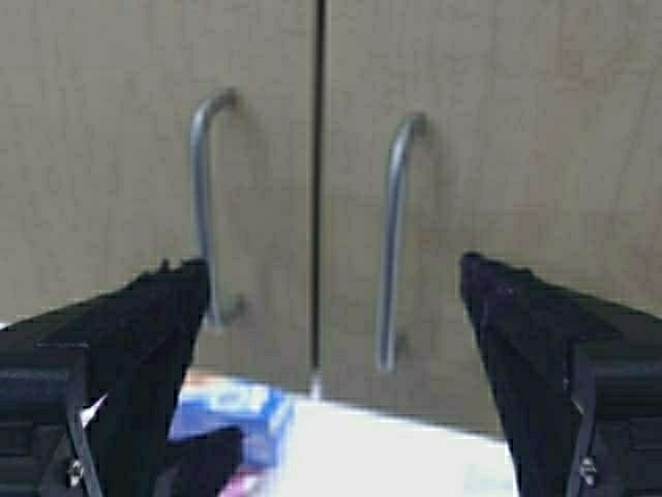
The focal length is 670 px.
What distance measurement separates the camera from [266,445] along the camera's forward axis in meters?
0.59
